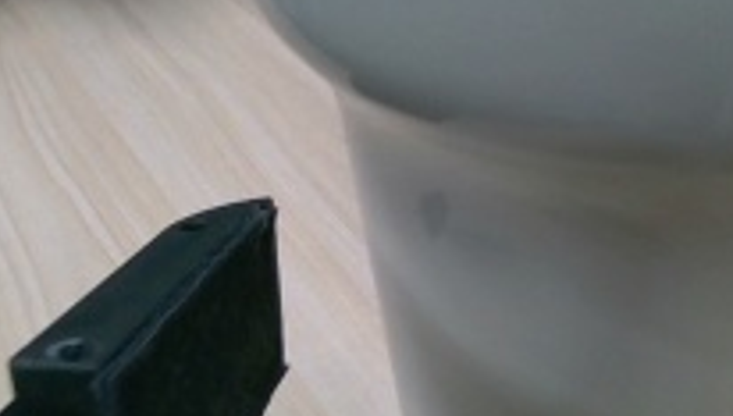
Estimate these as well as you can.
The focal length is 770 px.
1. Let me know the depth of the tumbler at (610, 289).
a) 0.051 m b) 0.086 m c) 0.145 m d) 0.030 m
b)
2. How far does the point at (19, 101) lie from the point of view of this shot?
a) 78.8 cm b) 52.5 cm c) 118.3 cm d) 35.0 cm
d)
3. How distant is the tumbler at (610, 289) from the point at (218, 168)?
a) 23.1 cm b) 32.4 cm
a)
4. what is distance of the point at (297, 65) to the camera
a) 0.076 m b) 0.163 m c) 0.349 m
c)
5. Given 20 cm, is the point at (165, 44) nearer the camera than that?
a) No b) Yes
a)
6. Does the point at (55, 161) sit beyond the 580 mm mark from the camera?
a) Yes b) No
b)
